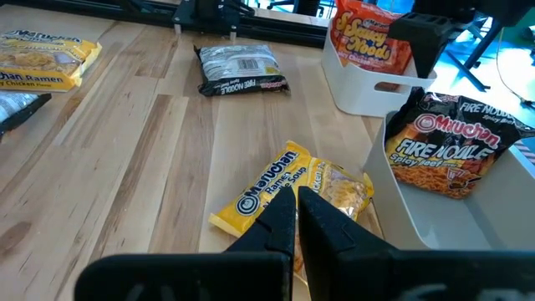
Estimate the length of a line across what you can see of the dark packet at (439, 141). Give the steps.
Real size ≈ 12.8 cm
Opposite edges: (387, 123), (495, 161)
Size in pixels = √((495 − 387)² + (161 − 123)²) = 114 px
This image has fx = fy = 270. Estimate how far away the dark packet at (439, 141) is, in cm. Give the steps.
Depth = focal length × real size / size in pixels = 270 × 12.8 / 114 = 30.3 cm
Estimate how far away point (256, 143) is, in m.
0.356
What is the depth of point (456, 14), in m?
0.314
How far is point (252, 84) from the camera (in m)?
0.413
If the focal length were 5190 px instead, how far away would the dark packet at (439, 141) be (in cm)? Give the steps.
Depth = focal length × real size / size in pixels = 5190 × 12.8 / 114 = 582.7 cm
